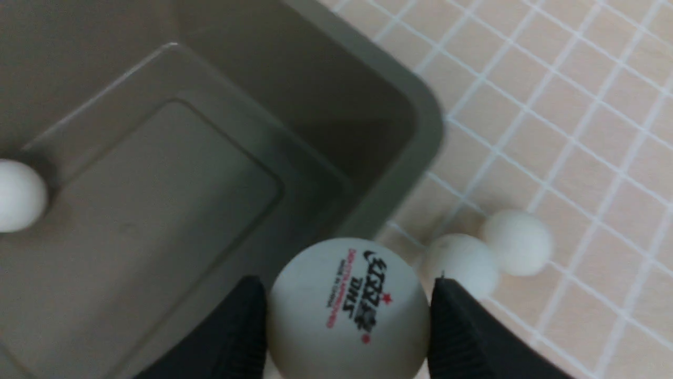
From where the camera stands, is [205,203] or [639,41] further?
[639,41]

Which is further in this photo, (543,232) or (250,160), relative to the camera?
(250,160)

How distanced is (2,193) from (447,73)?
286 mm

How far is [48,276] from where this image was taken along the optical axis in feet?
0.837

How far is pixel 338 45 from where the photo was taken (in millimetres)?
234

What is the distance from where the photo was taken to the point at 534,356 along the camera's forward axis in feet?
0.267

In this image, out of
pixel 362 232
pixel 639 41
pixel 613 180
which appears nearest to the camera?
pixel 362 232

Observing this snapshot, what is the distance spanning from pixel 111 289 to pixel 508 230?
0.221m

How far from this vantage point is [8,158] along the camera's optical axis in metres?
0.275

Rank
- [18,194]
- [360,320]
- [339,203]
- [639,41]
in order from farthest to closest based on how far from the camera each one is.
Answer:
1. [639,41]
2. [339,203]
3. [18,194]
4. [360,320]

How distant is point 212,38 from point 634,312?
31.0cm

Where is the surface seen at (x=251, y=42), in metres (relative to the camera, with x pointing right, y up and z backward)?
(-0.050, 0.087, -0.271)

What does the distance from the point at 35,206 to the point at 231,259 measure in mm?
102

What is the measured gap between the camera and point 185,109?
30.6 cm

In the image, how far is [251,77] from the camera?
0.957 feet

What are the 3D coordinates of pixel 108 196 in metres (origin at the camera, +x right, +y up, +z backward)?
(-0.134, -0.001, -0.276)

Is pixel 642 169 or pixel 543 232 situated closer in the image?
pixel 543 232

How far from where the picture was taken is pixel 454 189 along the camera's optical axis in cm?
31.3

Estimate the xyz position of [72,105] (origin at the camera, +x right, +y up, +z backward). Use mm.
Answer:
(-163, 56, -293)

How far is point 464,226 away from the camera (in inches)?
11.96

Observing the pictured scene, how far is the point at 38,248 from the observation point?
0.260 m

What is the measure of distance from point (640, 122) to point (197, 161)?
1.057ft

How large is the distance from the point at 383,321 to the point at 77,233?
22.8 centimetres
